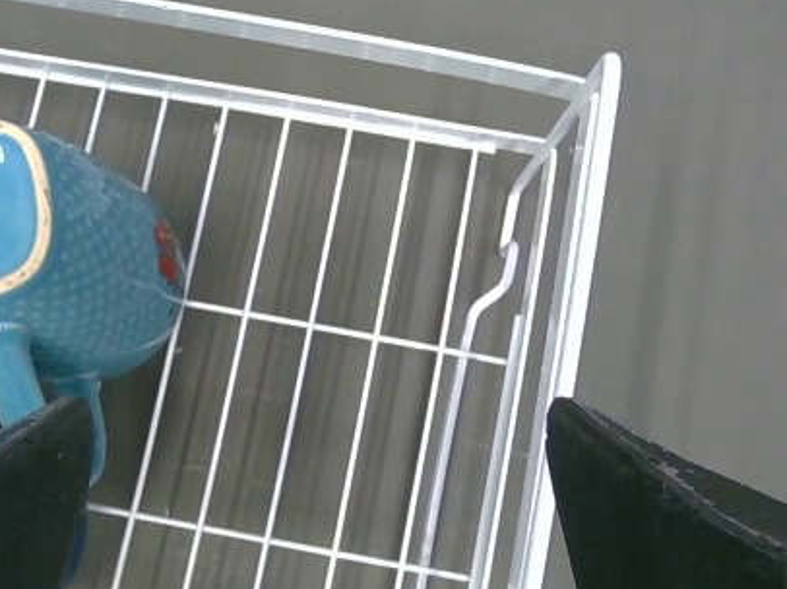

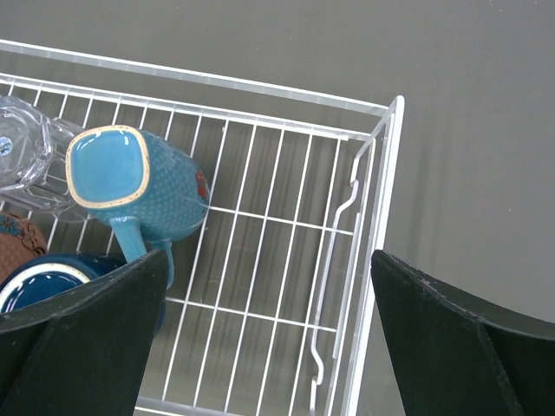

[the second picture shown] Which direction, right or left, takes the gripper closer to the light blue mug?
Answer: Left.
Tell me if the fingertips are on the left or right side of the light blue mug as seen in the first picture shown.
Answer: Right.
